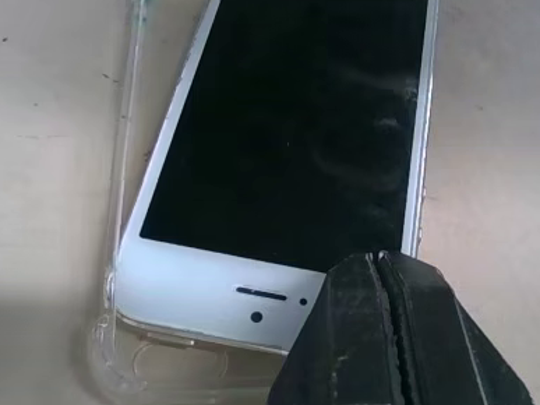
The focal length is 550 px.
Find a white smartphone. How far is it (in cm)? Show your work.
Position in the image: (285, 171)
Edge pixels: (171, 103), (423, 162)
Apparent size = √((423 − 171)² + (162 − 103)²) = 259 px
Actual size ≈ 5.7 cm
Depth = focal length × actual size / apparent size = 550 × 5.7 / 259 = 12.1 cm
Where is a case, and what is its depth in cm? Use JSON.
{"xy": [141, 365], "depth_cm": 9.5}
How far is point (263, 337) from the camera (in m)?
0.096
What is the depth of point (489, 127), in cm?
14.2
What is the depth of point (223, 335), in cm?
9.6
